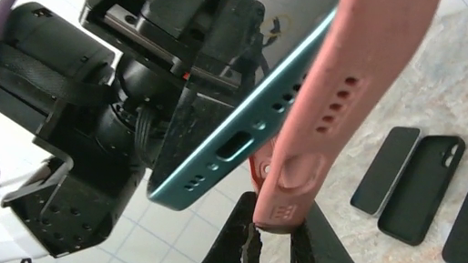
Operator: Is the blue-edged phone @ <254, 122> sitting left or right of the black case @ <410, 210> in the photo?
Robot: left
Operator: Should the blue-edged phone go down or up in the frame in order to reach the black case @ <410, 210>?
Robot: down
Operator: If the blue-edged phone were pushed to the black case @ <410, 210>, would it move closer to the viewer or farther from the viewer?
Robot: farther
